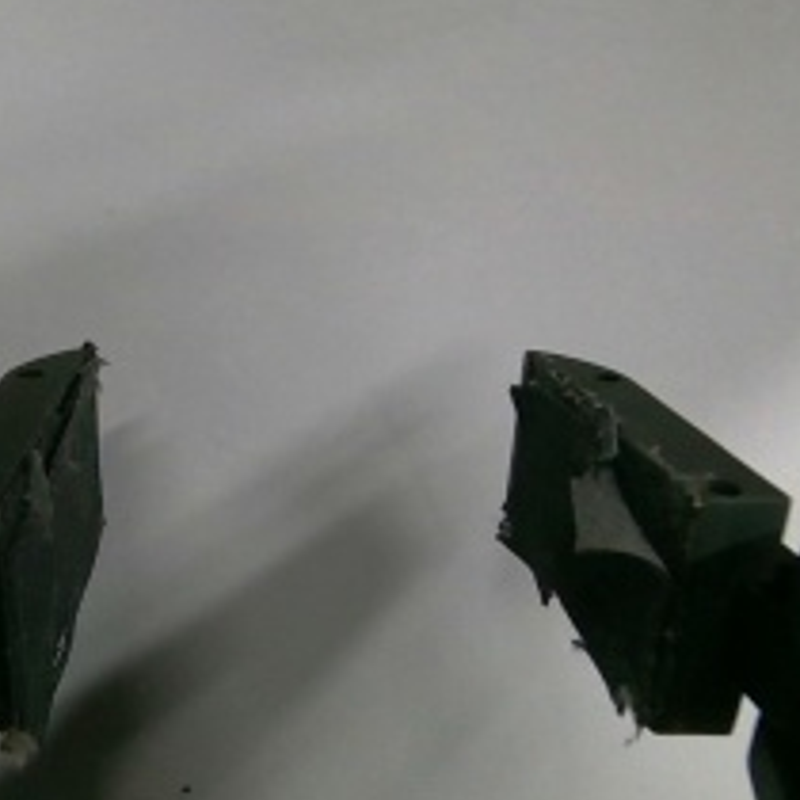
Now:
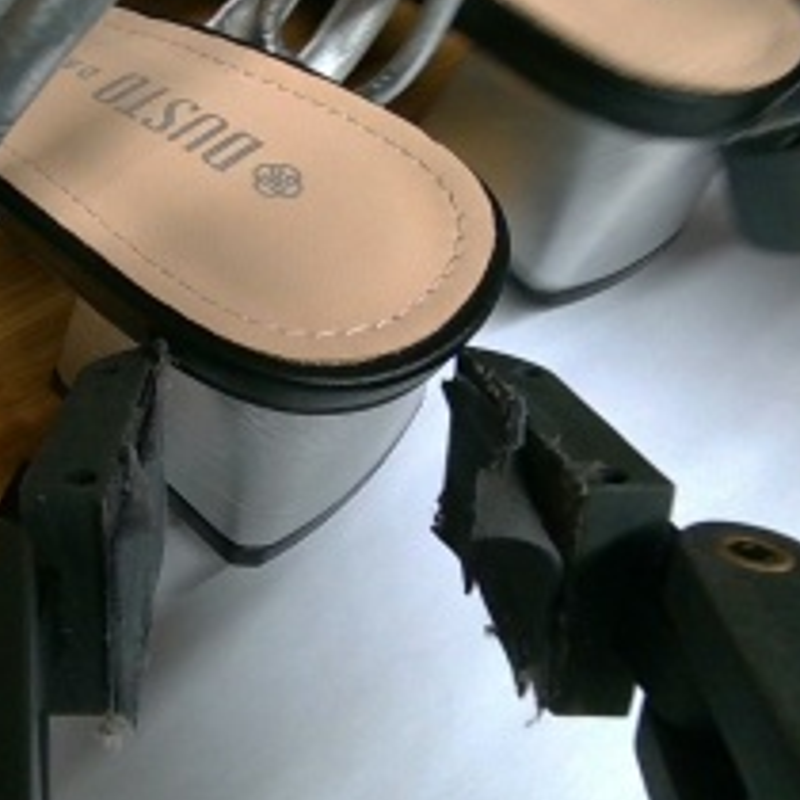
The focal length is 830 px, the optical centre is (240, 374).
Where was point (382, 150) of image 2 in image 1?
out of view
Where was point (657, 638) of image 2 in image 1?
on the gripper
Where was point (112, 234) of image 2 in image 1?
out of view
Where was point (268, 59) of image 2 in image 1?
out of view
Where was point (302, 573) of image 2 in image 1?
out of view
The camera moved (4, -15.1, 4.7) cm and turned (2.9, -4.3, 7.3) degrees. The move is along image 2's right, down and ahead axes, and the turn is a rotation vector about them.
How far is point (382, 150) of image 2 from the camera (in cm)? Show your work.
In image 1: out of view, so can't triangulate
Estimated depth ≈ 10.0 cm
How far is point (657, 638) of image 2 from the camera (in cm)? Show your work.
In image 1: it moves with the camera, so can't triangulate
Estimated depth ≈ 7.0 cm
